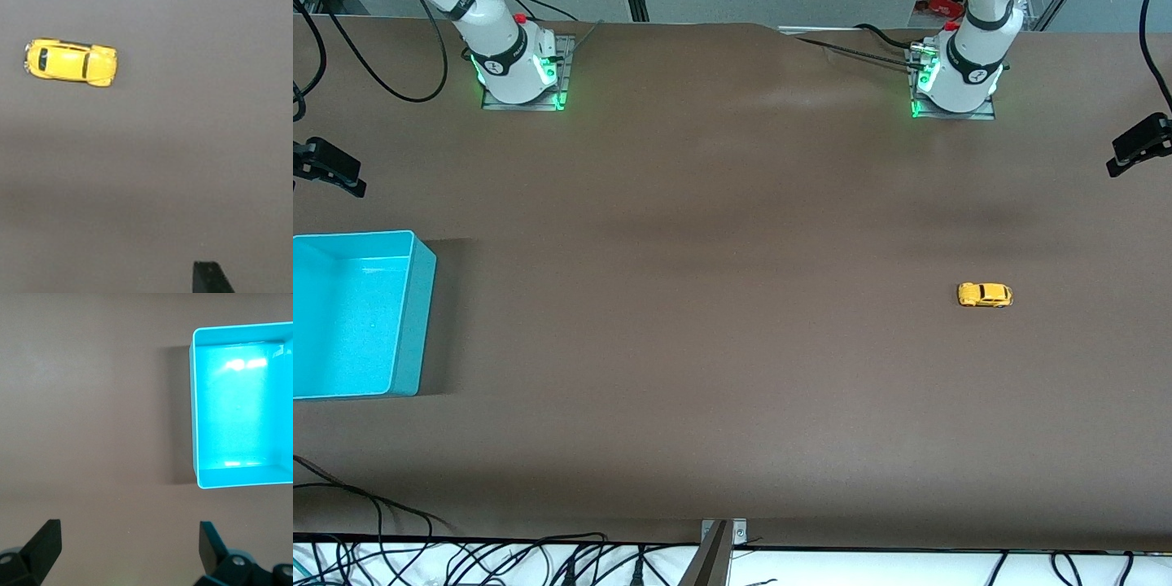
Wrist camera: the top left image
What's the range from the camera to the car near 71,60 (m)? No need to be exact. Digits only.
Answer: 0.57
Length of the car near 71,60 (longest side) (m)? No need to be exact. Digits only.
Answer: 0.11
In this image, is the car near 71,60 narrower than 0.11 m?
Answer: yep
